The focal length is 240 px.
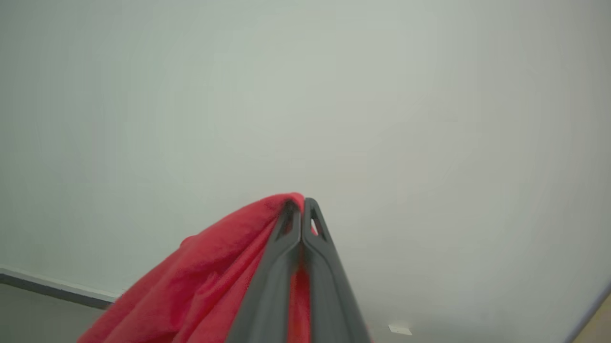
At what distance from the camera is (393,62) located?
0.515 m

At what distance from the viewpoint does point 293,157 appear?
0.578 metres

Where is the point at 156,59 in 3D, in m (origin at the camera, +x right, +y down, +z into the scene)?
(-0.339, -0.297, 0.525)

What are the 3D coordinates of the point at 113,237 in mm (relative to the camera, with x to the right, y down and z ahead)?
(-532, 136, 640)

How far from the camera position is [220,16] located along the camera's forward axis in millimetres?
501

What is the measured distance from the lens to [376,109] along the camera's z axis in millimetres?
543

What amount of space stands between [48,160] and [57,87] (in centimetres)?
19.2

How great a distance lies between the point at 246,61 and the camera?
0.524 m

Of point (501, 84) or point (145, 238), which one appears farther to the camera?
point (145, 238)

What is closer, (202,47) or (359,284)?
(202,47)

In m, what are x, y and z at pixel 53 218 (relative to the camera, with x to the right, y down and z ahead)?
(-0.708, 0.083, 0.628)

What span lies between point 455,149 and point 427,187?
0.113 metres

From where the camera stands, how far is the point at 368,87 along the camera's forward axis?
0.531 metres

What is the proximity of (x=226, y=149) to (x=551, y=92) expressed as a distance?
78.8 cm

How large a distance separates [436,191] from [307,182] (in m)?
0.328

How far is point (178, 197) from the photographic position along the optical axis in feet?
1.995

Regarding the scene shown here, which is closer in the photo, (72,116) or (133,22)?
(133,22)

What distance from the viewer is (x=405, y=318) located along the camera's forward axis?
0.698 meters

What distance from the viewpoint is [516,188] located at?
0.580 m

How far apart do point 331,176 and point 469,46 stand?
0.423m

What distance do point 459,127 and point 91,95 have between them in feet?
2.907
